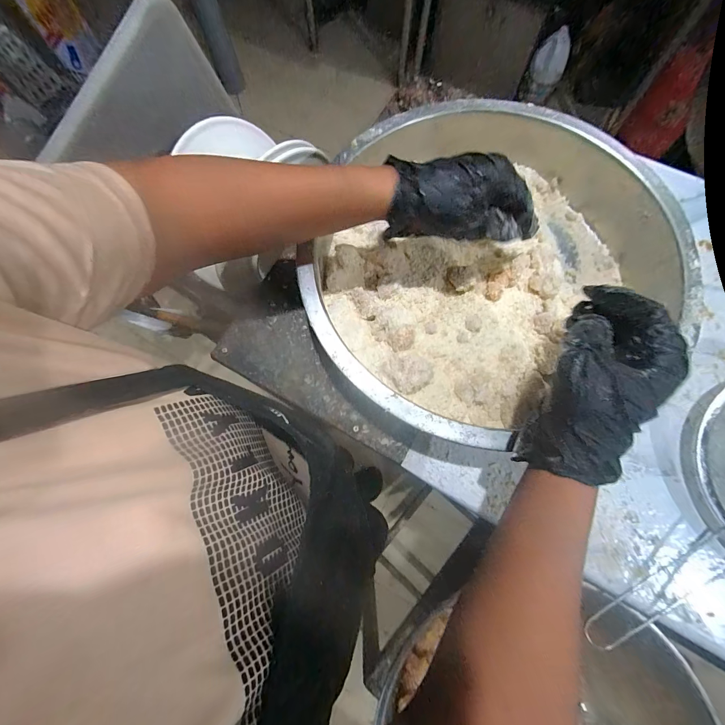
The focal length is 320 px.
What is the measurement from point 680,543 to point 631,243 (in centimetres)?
30.5

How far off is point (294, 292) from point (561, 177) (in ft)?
1.186

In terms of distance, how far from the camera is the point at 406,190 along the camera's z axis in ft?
0.798

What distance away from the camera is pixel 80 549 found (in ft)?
0.435

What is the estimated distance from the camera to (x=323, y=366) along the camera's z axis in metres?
0.364

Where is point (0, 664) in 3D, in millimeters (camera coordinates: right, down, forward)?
(-120, 101, 108)

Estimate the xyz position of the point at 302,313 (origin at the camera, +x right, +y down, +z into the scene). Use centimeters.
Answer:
(-7.1, -5.8, 38.2)

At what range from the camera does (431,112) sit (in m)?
0.368

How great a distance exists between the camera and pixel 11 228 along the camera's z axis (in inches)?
6.37

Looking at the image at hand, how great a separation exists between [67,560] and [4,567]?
1.8 cm

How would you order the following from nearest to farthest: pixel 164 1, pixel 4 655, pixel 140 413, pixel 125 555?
pixel 4 655 < pixel 125 555 < pixel 140 413 < pixel 164 1

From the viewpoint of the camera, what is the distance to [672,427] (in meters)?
0.336

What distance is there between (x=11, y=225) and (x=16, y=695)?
7.71 inches

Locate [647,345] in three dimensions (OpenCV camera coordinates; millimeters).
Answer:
(184, -11, 210)

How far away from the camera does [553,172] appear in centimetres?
40.5

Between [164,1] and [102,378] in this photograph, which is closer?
[102,378]

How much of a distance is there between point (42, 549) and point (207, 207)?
231 millimetres

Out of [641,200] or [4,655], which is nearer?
[4,655]

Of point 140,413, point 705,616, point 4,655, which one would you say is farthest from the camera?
point 705,616

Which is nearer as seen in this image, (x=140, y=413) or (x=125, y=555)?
(x=125, y=555)

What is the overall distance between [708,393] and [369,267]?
0.389m

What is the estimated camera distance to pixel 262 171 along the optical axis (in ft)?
0.824

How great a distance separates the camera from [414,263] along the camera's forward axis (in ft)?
1.192
